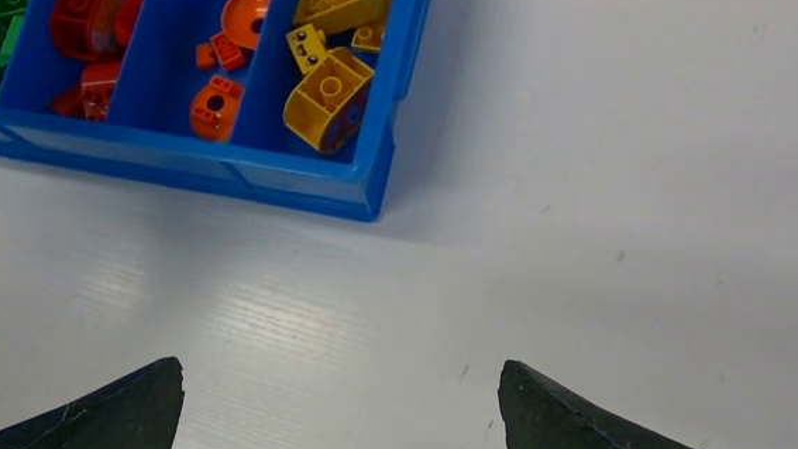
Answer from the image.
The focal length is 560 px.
Answer left or right: which side of the hand is the blue tray at (144, 143) on in the photo? left
If someone slid the small orange lego at (229, 55) over to the blue tray at (144, 143), would it travel up or down in the frame? down
Is 500 mm forward too far, in the sense that the gripper's fingertips would go past the small orange lego at (229, 55)? Yes or no? yes
